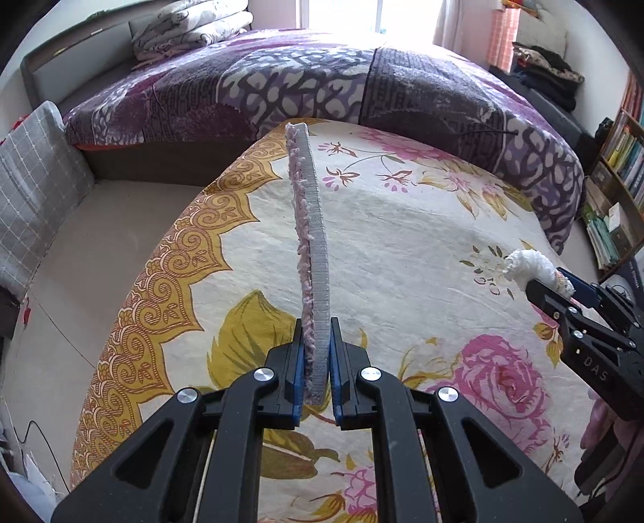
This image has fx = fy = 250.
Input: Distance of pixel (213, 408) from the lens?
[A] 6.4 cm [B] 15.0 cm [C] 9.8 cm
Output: [A] 6.4 cm
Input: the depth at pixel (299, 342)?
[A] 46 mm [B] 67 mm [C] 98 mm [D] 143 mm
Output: [C] 98 mm
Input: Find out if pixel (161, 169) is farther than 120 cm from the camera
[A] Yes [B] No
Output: [B] No
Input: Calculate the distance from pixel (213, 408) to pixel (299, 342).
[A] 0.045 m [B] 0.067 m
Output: [A] 0.045 m
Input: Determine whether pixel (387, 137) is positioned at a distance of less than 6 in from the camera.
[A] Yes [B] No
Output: [B] No
